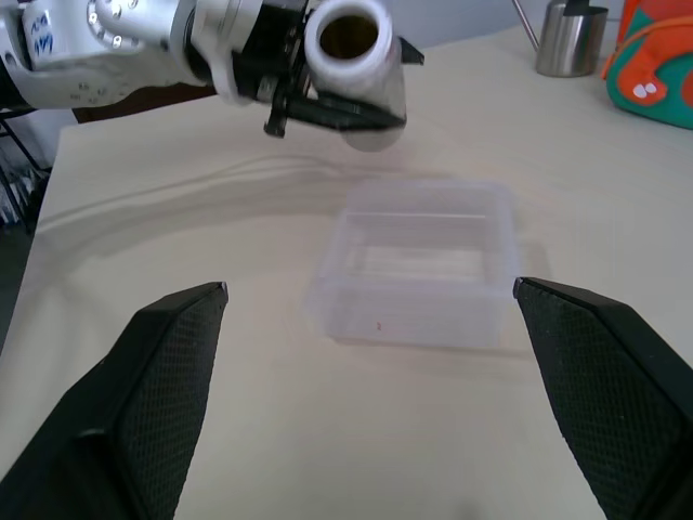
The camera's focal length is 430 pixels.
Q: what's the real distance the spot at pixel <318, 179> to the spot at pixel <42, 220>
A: 24.8 cm
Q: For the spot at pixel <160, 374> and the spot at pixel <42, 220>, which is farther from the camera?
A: the spot at pixel <42, 220>
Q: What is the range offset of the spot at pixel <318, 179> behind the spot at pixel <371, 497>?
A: 23.4 cm
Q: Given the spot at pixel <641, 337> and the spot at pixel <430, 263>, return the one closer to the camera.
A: the spot at pixel <641, 337>
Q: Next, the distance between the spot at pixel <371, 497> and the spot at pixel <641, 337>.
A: 11.1 cm
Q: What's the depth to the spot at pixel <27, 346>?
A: 25.0 cm
